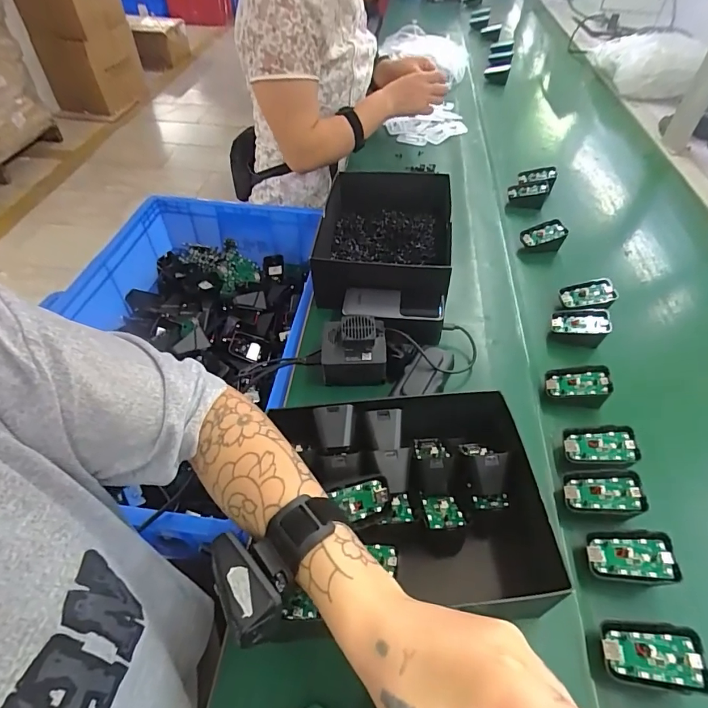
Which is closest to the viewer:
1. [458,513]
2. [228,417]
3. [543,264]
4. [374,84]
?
[228,417]

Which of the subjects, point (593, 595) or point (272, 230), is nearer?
point (593, 595)

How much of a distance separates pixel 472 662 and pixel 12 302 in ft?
0.982

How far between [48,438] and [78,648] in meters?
0.109

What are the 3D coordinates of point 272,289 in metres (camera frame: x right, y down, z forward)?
(-0.165, -0.130, 0.877)

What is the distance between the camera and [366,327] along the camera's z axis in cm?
53.1

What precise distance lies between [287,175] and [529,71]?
4.915ft

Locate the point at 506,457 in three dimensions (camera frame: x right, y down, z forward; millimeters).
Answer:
(139, 94, 397)

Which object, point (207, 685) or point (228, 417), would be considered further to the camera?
point (207, 685)

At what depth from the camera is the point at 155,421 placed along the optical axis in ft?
0.994

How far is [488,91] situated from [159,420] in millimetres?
1478

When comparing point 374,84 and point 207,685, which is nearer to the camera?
point 207,685

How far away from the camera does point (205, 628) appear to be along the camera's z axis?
428mm

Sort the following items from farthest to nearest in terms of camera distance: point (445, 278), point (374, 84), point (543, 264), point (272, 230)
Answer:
1. point (374, 84)
2. point (272, 230)
3. point (543, 264)
4. point (445, 278)

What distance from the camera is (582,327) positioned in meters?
0.577

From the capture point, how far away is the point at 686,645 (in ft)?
1.108

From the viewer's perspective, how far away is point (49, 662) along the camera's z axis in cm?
20.3

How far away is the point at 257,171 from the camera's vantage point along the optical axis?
1.011 metres

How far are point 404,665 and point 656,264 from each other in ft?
2.504

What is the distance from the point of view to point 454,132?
1036 millimetres

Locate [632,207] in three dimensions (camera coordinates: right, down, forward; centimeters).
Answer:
(70.0, -36.7, 109.5)

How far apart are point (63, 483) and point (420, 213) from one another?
63.0 centimetres

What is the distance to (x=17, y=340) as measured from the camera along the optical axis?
227 mm
